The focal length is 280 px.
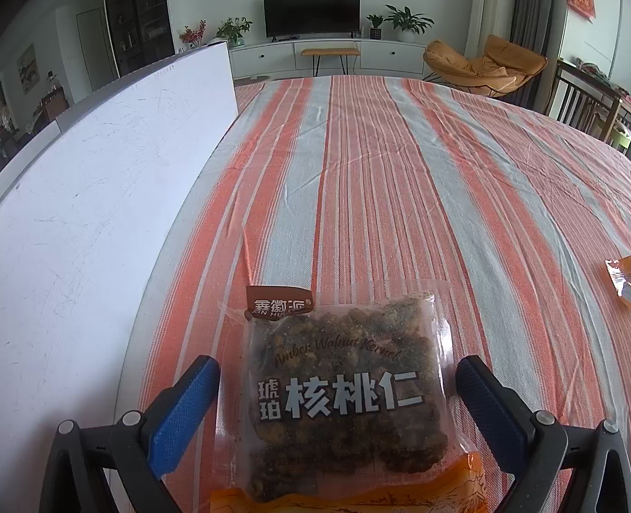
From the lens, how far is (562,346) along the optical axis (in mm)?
99

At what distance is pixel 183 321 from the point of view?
5.01 inches

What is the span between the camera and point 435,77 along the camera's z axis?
1570mm

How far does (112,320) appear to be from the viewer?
10.8 centimetres

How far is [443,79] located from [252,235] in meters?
1.86

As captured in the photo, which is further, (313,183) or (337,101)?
(337,101)

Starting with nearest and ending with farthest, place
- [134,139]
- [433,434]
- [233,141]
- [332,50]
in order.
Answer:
[433,434]
[134,139]
[233,141]
[332,50]

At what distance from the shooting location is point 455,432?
8.2 centimetres

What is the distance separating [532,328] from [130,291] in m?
0.22

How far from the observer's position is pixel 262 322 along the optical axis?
10.6cm

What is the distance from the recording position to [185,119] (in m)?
0.18

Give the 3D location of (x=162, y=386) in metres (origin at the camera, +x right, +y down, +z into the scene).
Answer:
(-0.073, 0.058, 0.105)

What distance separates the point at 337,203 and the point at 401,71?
260.7cm

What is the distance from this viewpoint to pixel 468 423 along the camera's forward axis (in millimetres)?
85

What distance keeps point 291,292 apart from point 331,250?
42 mm

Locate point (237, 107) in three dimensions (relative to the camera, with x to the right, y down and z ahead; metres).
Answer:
(-0.098, -0.183, 0.297)

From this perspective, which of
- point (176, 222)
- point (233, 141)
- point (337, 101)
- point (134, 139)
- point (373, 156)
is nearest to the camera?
point (134, 139)

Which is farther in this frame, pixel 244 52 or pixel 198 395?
pixel 244 52

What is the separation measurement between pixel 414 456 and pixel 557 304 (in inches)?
5.03

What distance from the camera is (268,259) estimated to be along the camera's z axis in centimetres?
15.0

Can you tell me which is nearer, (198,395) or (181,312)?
(198,395)

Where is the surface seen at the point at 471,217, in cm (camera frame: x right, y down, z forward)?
(10.3, -2.8, 16.3)

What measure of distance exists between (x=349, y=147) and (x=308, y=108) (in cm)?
11.5
